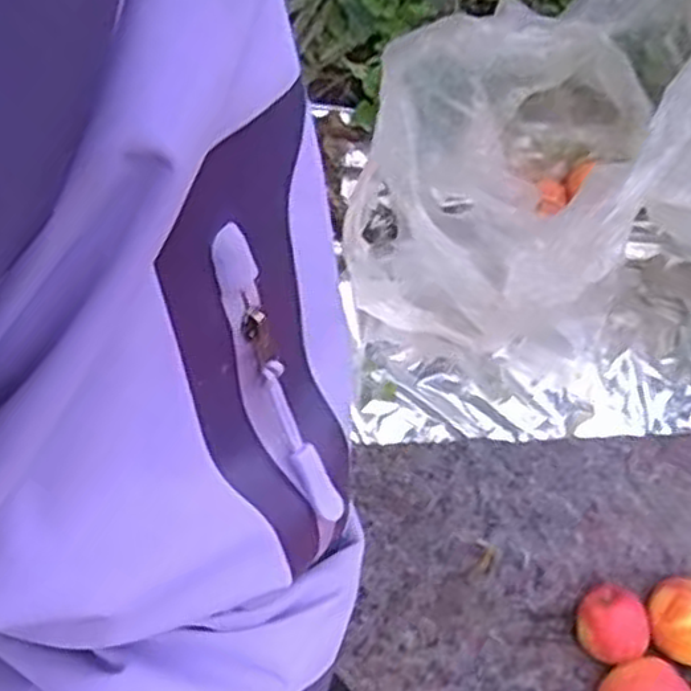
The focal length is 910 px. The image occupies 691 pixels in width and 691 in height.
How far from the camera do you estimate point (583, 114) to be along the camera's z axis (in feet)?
3.994

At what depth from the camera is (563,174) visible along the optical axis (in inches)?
49.88

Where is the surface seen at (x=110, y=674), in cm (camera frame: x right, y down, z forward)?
(-6.8, 9.6, 25.3)

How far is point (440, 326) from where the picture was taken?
1.031 meters

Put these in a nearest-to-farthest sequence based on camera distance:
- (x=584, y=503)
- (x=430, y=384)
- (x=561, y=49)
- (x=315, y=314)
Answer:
1. (x=315, y=314)
2. (x=584, y=503)
3. (x=430, y=384)
4. (x=561, y=49)

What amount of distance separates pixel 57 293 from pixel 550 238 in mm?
756

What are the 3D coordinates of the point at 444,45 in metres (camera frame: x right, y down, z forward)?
(0.108, -0.339, 1.089)

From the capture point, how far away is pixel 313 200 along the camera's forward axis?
0.764ft

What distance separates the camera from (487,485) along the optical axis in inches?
36.80

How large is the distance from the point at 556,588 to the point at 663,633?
9.8cm

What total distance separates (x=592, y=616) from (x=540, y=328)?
29.0 centimetres

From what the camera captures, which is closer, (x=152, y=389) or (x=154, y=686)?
(x=152, y=389)

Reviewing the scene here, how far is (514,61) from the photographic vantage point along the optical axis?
1099 mm

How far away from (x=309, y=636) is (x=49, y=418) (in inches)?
4.69

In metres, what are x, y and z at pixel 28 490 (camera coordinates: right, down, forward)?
(-0.072, 0.033, 0.199)

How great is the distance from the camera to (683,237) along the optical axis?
3.415 ft

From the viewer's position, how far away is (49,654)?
0.848ft

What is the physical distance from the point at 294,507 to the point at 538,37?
0.932 metres

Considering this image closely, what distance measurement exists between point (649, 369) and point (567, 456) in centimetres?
12.6

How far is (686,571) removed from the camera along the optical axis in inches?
34.49

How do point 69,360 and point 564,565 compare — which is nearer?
point 69,360

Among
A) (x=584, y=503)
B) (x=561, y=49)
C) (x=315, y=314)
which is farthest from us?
(x=561, y=49)

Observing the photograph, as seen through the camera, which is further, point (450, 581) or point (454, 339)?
point (454, 339)
